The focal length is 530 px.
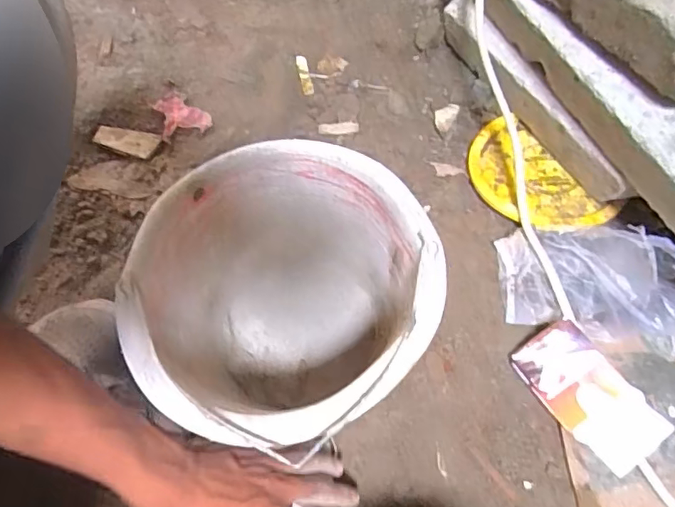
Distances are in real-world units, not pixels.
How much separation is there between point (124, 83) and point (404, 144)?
0.407m

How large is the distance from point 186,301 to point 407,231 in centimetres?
20.4

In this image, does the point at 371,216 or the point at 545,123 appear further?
the point at 545,123

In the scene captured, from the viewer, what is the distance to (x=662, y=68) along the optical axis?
46.0cm

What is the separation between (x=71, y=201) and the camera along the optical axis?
2.149 feet

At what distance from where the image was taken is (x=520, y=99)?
0.666 metres

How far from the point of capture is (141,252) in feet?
1.384

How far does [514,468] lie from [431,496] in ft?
0.273

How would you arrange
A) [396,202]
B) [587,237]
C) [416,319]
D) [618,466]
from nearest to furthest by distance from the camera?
[416,319], [396,202], [618,466], [587,237]

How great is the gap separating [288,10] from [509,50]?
0.355 meters

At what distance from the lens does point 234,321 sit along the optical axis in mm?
555

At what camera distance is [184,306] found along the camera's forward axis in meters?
0.465

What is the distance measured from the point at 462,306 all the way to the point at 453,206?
134 mm

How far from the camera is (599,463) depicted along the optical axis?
48.9 cm

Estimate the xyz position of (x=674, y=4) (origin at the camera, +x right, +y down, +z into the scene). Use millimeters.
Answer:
(278, -205, 436)

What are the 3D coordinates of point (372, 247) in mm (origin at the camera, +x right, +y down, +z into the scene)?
(34, -6, 511)

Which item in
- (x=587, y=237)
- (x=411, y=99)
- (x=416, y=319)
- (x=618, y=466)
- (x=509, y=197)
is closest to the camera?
(x=416, y=319)

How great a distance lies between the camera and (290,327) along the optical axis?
56.0 cm

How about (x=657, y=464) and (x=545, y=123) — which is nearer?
(x=657, y=464)

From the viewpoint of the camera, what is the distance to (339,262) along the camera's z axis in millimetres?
556

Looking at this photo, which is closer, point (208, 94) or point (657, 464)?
point (657, 464)

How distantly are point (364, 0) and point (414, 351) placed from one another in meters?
0.663

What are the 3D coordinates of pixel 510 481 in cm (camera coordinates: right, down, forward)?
(16.0, 21.1, 49.0)
